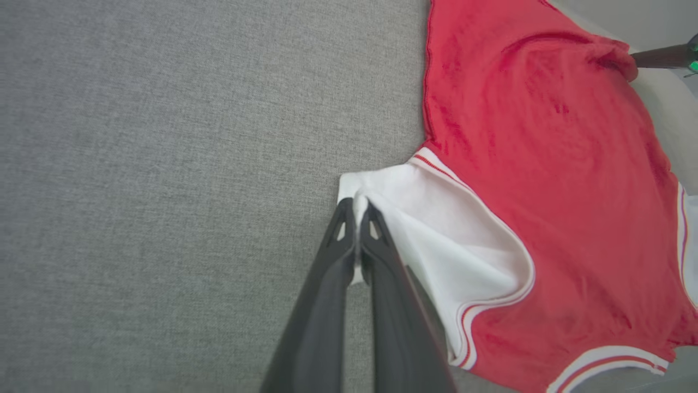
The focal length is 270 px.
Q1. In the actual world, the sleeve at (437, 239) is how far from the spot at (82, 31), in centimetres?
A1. It comes to 23.4 cm.

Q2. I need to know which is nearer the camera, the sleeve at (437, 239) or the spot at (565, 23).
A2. The sleeve at (437, 239).

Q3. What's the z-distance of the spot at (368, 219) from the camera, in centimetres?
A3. 9.1 cm or so.

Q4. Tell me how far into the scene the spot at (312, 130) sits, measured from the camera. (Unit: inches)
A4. Maybe 6.5 in.

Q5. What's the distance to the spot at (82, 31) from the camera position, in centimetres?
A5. Around 14.1 cm.

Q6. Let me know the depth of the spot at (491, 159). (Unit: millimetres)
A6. I'd estimate 203 mm.

